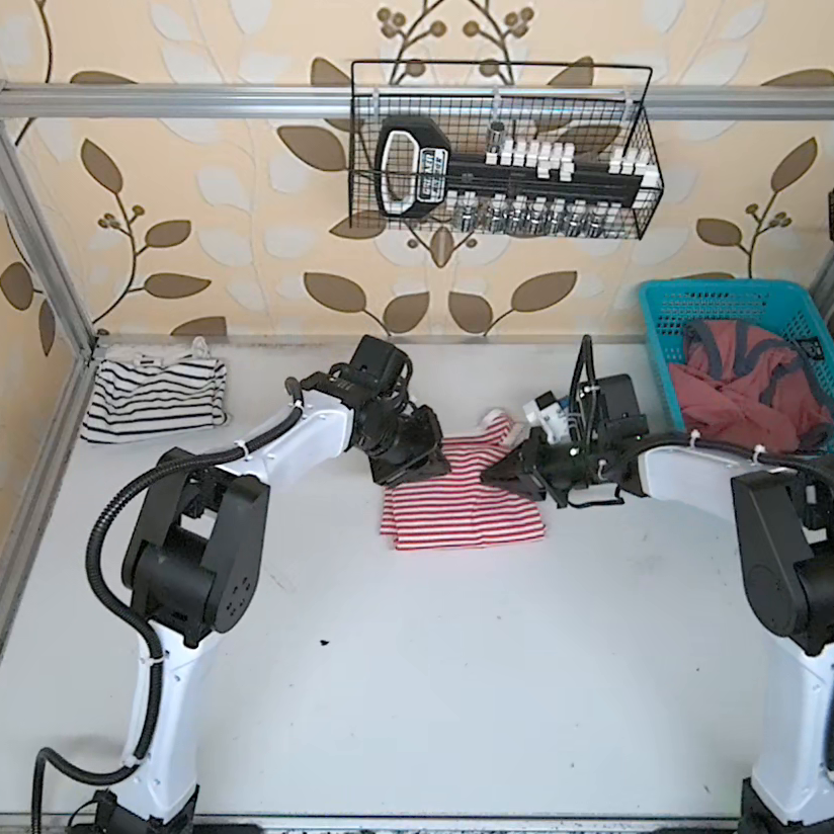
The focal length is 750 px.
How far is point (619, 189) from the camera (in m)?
0.85
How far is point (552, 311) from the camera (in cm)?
122.6
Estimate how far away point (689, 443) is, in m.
0.72
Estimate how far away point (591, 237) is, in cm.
90.7
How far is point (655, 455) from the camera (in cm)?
75.2
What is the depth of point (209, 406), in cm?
110.4
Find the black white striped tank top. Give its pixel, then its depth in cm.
(141, 395), 112.2 cm
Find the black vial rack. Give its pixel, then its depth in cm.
(522, 186), 84.9 cm
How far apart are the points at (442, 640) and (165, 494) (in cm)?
46.7
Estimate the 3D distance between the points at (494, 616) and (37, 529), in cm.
63.3
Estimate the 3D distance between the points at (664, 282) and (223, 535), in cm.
89.3
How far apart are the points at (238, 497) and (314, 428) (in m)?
0.14
